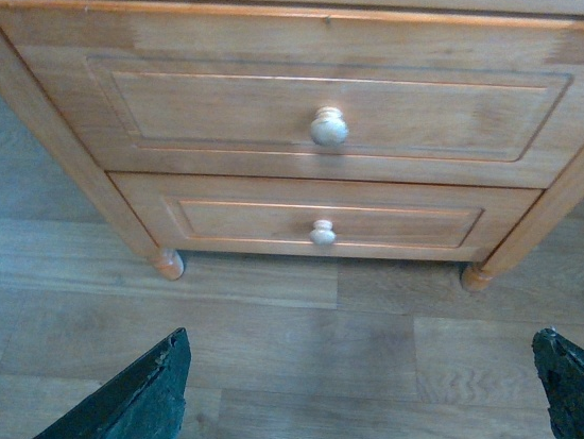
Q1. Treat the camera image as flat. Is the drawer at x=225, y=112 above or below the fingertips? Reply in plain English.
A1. The drawer at x=225, y=112 appears above the fingertips in the camera image.

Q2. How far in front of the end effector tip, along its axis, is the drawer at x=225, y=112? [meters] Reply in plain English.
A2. The gripper's remaining advance to be level with the drawer at x=225, y=112 is 0.22 meters.

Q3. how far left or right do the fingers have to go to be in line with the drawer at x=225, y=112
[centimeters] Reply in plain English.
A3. The side offset from the fingertips to the drawer at x=225, y=112 works out to 7 centimeters to the left.

